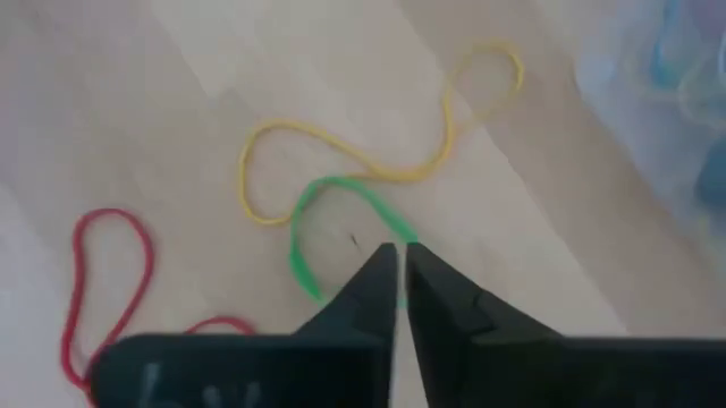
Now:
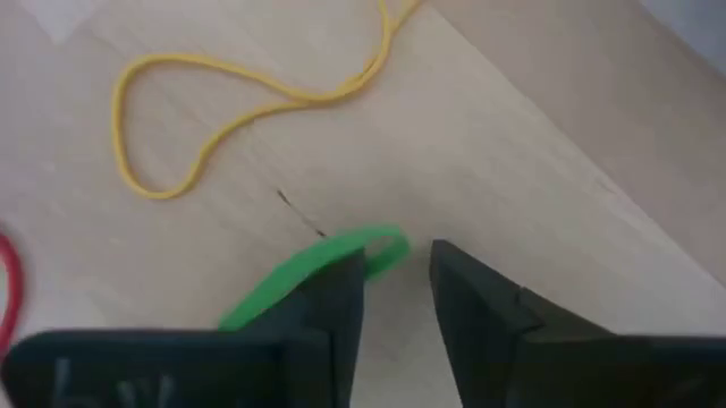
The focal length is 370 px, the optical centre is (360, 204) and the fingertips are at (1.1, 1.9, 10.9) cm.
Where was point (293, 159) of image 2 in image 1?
[367, 215]
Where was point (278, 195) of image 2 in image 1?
[351, 239]
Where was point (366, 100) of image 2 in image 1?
[427, 182]
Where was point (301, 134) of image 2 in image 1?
[376, 198]
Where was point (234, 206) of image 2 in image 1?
[318, 240]
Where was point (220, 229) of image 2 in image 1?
[305, 255]
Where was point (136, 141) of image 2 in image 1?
[255, 181]
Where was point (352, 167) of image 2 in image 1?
[407, 227]
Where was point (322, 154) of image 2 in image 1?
[388, 215]
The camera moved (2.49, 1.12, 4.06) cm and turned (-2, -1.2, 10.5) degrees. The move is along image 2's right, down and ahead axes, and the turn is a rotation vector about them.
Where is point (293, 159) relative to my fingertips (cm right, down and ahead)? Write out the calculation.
Same point in image 1: (367, 215)
Lens distortion: small
Without the rotation = (367, 215) rotated by (2, 1.2, -10.5) degrees = (375, 200)
Shift in x = 375 - 293 = 82 px
Pixels from centre = 375 - 360 = 15 px
Depth = (focal length · move right - pixels from centre · move ahead) / shift = (370 · 2.49 - 15 · 4.06) / 82 = (921.3 - 60.9) / 82 = 860.4 / 82 = 10.5 cm
Right of the camera = (x - centre x) · depth / focal length = (293 - 360) · 10.5 / 370 = -1.9 cm
Down from the camera = (y - centre y) · depth / focal length = (159 - 204) · 10.5 / 370 = -1.3 cm
From the fingertips = (right, down, depth) - fingertips = (-1.9, -1.3, 10.5) - (1.1, 1.9, 10.9) = (-3.0, -3.2, -0.4) cm
Between the fingers? no
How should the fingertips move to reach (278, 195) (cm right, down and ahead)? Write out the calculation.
Same point in image 1: (351, 239)
Lens distortion: small
Without the rotation = (351, 239) rotated by (2, 1.2, -10.5) degrees = (364, 226)
Shift in x = 364 - 278 = 86 px
Pixels from centre = 364 - 360 = 4 px
Depth = (focal length · move right - pixels from centre · move ahead) / shift = (370 · 2.49 - 4 · 4.06) / 86 = (921.3 - 16.24) / 86 = 905.06 / 86 = 10.5 cm
Right of the camera = (x - centre x) · depth / focal length = (278 - 360) · 10.5 / 370 = -2.3 cm
Down from the camera = (y - centre y) · depth / focal length = (195 - 204) · 10.5 / 370 = -0.3 cm
From the fingertips = (right, down, depth) - fingertips = (-2.3, -0.3, 10.5) - (1.1, 1.9, 10.9) = (-3.4, -2.2, -0.4) cm
Between the fingers? no
